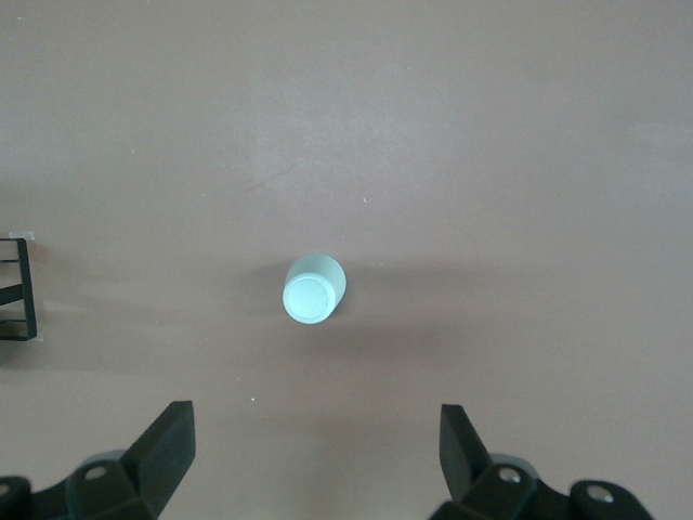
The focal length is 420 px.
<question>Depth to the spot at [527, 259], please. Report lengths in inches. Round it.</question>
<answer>20</answer>
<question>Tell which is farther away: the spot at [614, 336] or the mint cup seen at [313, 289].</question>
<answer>spot at [614, 336]</answer>
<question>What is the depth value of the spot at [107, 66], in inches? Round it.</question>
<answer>19</answer>
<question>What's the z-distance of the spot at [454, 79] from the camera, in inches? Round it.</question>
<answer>19</answer>
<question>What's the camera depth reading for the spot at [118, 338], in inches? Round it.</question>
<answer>21</answer>
